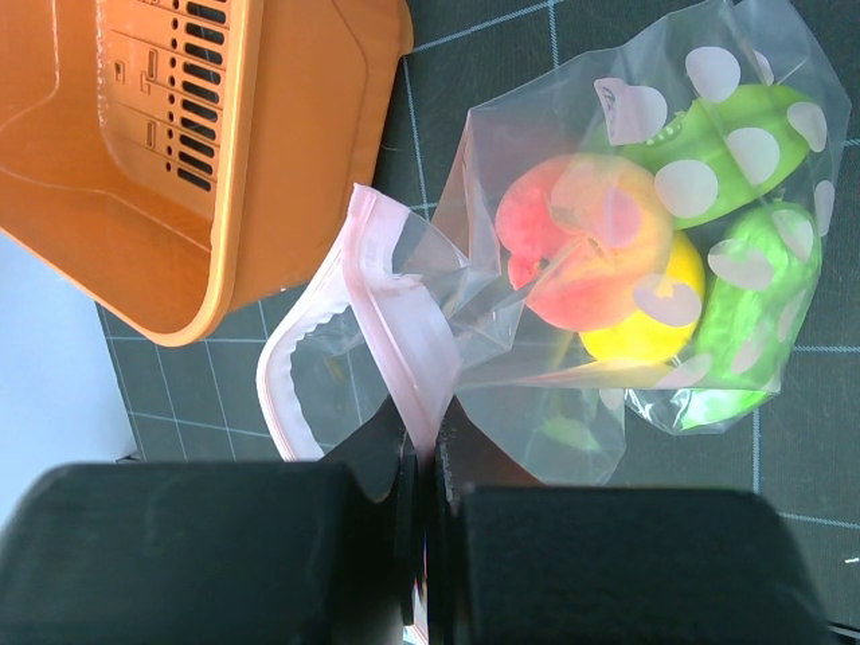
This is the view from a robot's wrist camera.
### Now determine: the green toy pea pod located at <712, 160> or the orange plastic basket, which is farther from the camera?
The orange plastic basket.

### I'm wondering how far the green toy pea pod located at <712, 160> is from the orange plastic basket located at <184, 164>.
~0.446 m.

